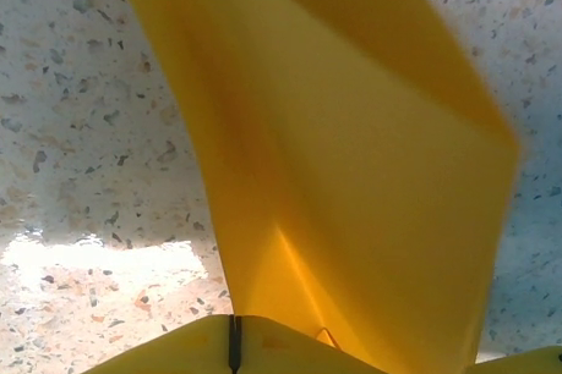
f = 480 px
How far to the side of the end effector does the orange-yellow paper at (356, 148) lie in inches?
1.1 inches right
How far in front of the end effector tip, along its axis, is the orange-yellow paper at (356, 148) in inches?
1.4 inches
